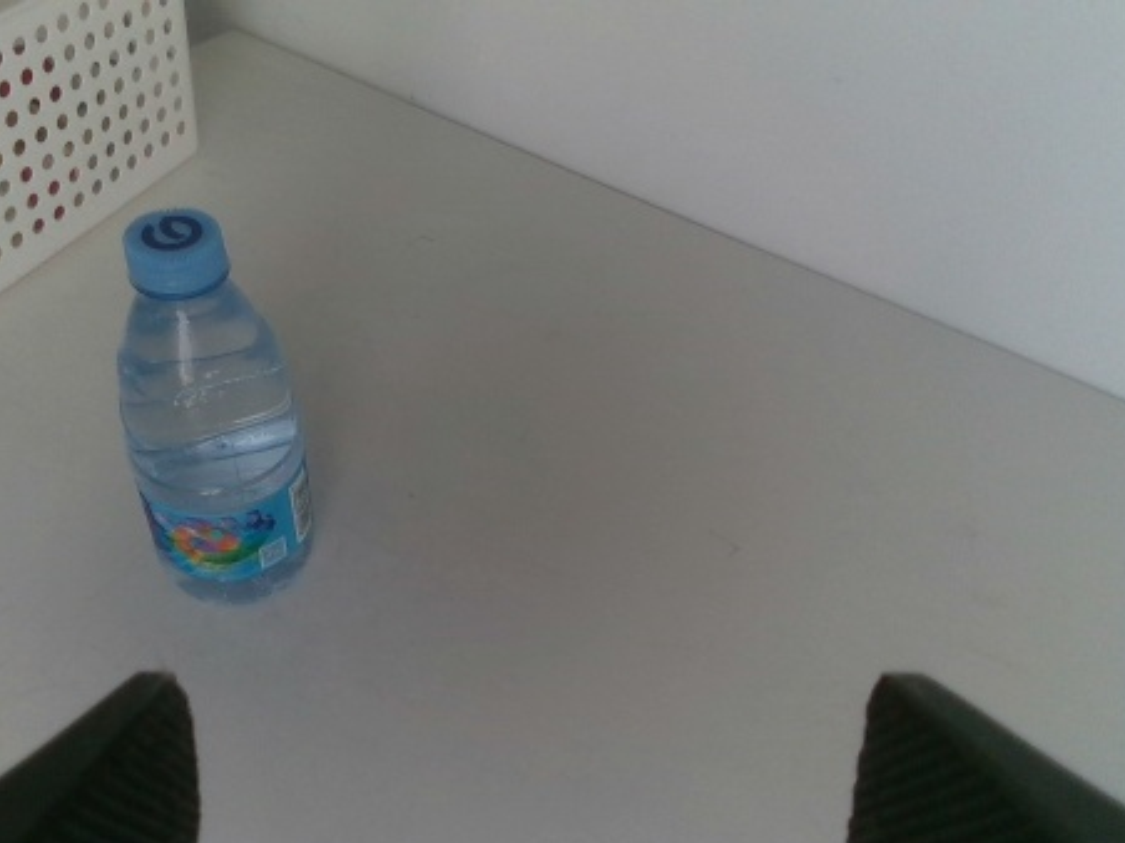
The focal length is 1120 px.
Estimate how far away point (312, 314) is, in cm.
61.2
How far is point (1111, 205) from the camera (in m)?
0.513
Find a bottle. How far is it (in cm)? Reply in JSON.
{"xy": [207, 394], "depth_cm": 38.3}
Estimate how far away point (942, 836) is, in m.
0.099
